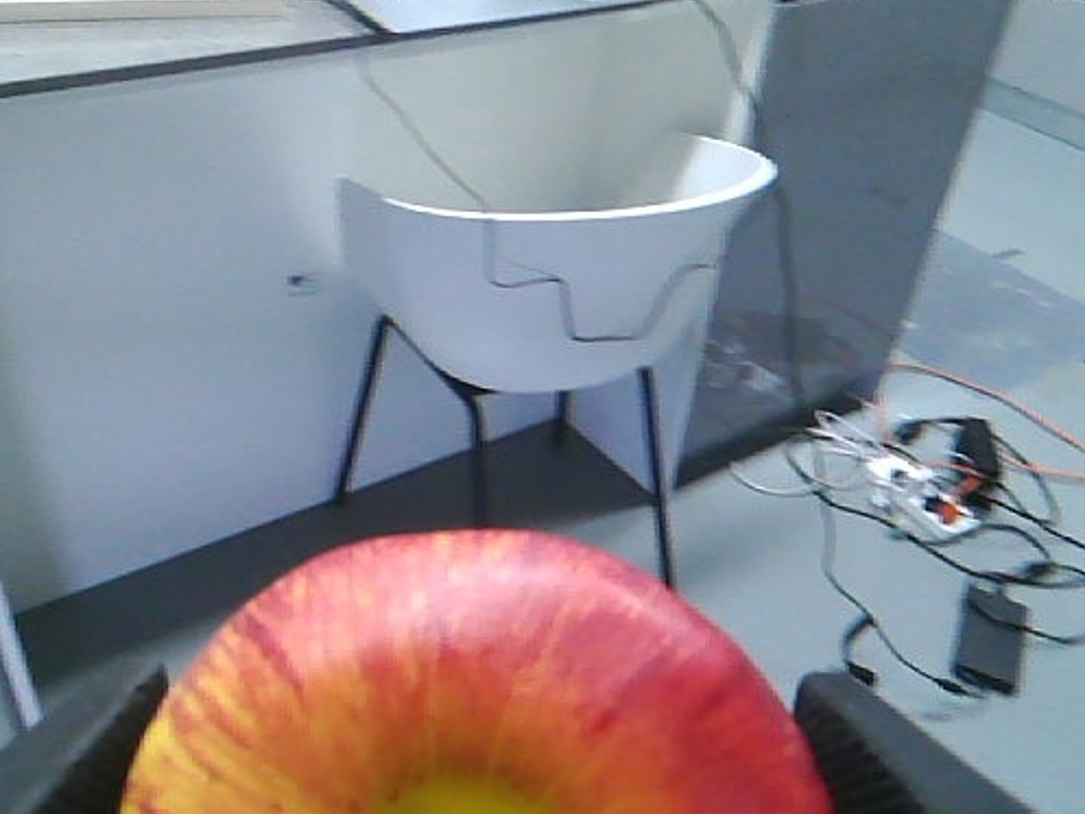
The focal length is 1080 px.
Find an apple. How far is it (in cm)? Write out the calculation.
Position in the image: (468, 784)
Edges: (129, 782), (821, 782)
Apparent size = 821 - 129 = 692 px
Actual size: about 6.4 cm
Distance from the camera = focal length * actual size / apparent size = 1080 * 6.4 / 692 = 10.0 cm
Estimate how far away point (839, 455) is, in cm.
217.9
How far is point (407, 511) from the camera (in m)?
1.956
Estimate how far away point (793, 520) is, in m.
2.026
